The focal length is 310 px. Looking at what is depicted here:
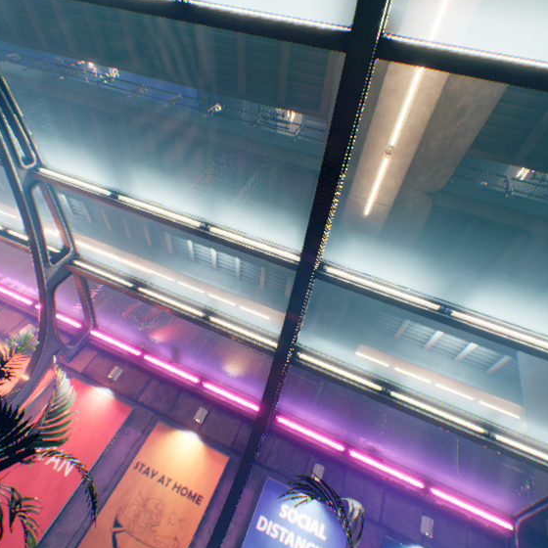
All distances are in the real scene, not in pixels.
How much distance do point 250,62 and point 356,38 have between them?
10801 mm

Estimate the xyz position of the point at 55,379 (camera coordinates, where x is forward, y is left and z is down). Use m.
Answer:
(10.70, 7.59, 3.65)

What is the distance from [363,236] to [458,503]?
27.9 feet

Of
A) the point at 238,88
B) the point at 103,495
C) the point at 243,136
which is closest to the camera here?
the point at 103,495

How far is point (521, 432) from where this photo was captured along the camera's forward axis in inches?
669

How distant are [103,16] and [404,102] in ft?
43.8

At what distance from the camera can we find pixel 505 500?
9729 millimetres

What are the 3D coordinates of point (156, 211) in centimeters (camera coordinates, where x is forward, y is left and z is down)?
(684, 259, -136)

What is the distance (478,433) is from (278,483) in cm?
567

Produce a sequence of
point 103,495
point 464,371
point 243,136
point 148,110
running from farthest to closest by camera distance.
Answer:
1. point 464,371
2. point 148,110
3. point 243,136
4. point 103,495

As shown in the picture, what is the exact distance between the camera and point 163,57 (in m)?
13.1

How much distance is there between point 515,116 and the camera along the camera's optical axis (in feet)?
34.1

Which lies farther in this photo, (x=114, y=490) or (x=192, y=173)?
(x=192, y=173)

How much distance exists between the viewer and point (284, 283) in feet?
66.0

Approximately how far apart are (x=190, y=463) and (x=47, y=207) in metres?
23.9

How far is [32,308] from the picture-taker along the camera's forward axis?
1166 centimetres

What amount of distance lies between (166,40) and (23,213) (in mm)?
9643

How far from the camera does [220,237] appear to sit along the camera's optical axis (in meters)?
6.40

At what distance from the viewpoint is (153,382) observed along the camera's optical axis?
36.6ft

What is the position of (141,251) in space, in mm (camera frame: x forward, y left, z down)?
(22040, 9398, -1624)

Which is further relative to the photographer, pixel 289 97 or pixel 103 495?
pixel 289 97

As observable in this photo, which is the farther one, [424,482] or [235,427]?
[235,427]

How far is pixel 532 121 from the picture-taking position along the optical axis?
10.3m
